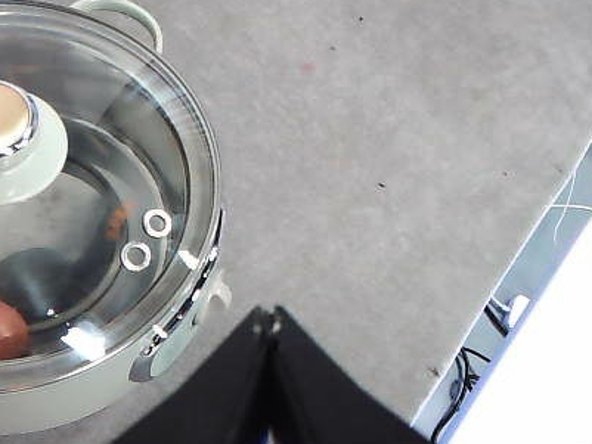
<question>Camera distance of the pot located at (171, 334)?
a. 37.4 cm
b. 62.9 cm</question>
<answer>a. 37.4 cm</answer>
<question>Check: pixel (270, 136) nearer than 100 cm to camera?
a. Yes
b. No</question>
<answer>a. Yes</answer>
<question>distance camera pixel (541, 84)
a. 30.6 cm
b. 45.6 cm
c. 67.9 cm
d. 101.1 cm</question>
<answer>c. 67.9 cm</answer>
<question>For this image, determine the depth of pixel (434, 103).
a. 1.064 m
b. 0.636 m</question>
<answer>b. 0.636 m</answer>
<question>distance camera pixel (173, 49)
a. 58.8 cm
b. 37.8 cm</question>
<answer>a. 58.8 cm</answer>
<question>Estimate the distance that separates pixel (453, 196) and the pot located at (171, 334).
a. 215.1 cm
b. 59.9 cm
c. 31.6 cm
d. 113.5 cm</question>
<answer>c. 31.6 cm</answer>
